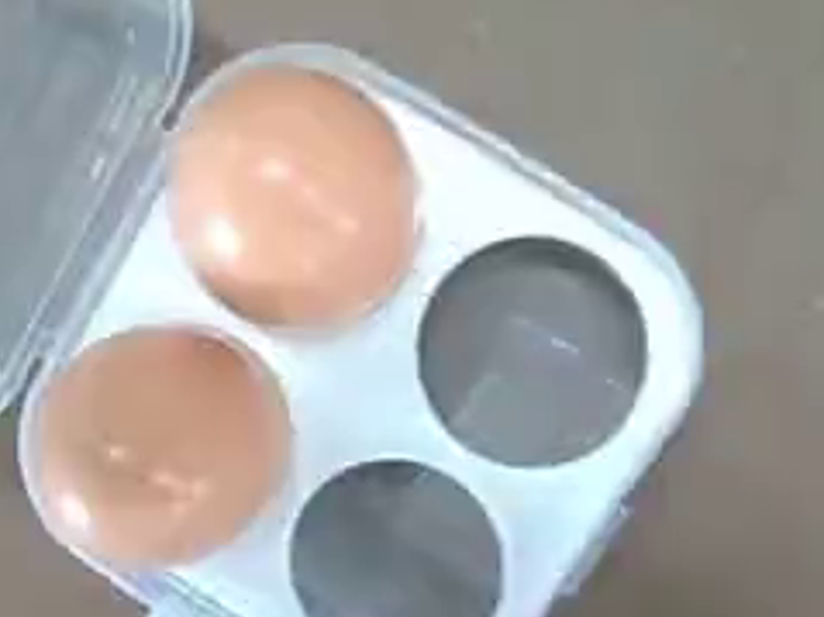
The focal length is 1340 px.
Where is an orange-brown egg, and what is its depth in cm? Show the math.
Pixel: (163, 425)
Edges: (32, 448), (287, 448)
Size in pixels = 287 − 32 = 255 px
Physical size ≈ 4.4 cm
Depth = focal length × physical size ÷ size in pixels = 1340 × 4.4 ÷ 255 = 23.1 cm
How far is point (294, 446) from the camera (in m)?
0.24
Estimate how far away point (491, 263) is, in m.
0.24
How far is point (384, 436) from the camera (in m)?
0.24
